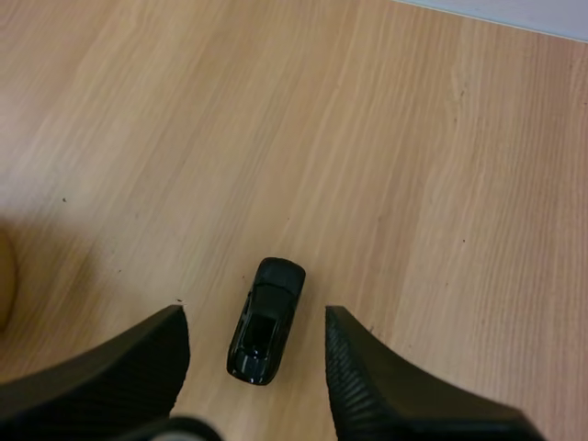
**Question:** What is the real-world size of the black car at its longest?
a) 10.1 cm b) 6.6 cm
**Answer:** b)

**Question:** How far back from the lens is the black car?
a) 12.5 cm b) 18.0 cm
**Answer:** b)

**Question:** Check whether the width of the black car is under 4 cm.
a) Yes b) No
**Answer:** a)

